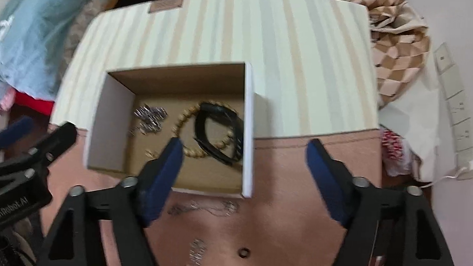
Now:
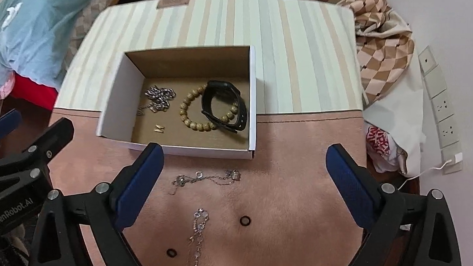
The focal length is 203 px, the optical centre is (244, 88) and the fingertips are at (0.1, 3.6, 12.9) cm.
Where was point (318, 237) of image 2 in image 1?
out of view
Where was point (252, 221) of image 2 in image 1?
[251, 253]
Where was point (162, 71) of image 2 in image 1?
[152, 88]
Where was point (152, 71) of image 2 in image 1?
[142, 89]
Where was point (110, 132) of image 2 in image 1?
[97, 156]
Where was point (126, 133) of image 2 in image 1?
[117, 156]
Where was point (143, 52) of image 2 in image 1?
[129, 71]
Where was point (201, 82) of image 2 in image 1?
[194, 100]
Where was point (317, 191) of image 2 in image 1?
[323, 222]
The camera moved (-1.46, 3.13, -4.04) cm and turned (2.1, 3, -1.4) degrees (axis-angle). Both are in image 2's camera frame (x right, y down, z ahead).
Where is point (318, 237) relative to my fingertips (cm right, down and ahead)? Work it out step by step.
In image 1: out of view, so can't triangulate
Depth by eye ≈ 18.7 cm
Right of the camera ≈ 9.2 cm
Down from the camera ≈ 18.5 cm
Offset = (right, down, depth) - fingertips = (9.2, 18.5, 18.7) - (0.1, 3.6, 12.9) = (9.1, 14.9, 5.8) cm
Between the fingers? no
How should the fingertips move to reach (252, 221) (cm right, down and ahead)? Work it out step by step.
In image 1: (251, 253)
Lens distortion: too large to triangulate
Depth by eye ≈ 20.4 cm
Right of the camera ≈ 0.9 cm
Down from the camera ≈ 16.0 cm
Offset = (right, down, depth) - fingertips = (0.9, 16.0, 20.4) - (0.1, 3.6, 12.9) = (0.8, 12.4, 7.5) cm
Between the fingers? no
